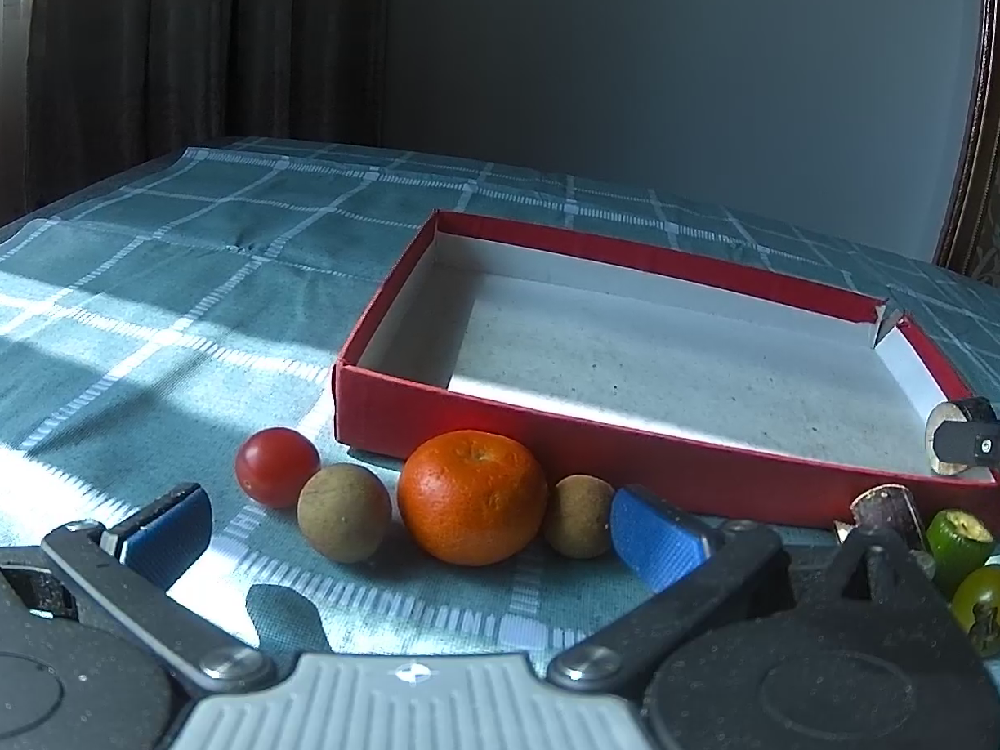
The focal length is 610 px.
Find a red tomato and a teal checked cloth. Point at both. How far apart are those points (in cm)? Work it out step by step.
Red tomato: at (275, 466), depth ≈ 18.1 cm
Teal checked cloth: at (102, 329), depth ≈ 27.0 cm
Gap in the image plane ≈ 11.8 cm
Depth gap = 27.0 - 18.1 = 8.9 cm
Straight-line distance = √(gap in the image plane² + depth gap²) = √(11.8² + 8.9²) = 14.8 cm
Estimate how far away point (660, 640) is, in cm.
6.4
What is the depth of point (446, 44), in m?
1.200
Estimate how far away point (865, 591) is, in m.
0.074
